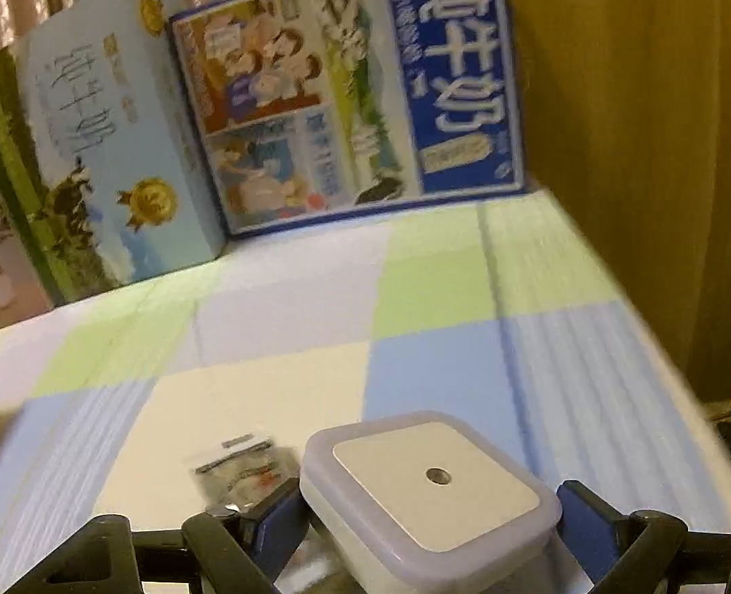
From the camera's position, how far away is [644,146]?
1.647 feet

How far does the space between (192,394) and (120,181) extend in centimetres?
23.2

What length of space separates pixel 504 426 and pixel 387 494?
12.4 centimetres

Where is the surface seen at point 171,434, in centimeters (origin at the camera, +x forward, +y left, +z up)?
(26.6, 11.2, -7.3)

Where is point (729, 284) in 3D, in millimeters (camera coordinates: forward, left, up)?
(591, -512, 35)

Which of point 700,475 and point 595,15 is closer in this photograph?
point 700,475

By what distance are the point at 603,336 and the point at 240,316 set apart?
0.242 metres

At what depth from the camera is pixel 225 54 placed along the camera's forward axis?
394 mm

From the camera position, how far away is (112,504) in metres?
0.229

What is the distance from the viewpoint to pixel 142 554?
7.8 cm

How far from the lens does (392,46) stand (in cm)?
38.0

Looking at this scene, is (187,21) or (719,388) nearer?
(187,21)

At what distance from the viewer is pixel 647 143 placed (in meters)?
0.499

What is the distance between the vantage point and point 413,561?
89 mm

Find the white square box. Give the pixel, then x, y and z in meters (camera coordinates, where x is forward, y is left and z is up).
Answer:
(430,508), at (0.104, -0.014, -0.046)

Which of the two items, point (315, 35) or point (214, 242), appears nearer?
point (315, 35)

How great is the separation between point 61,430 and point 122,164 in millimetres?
230

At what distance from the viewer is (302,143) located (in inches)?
17.02
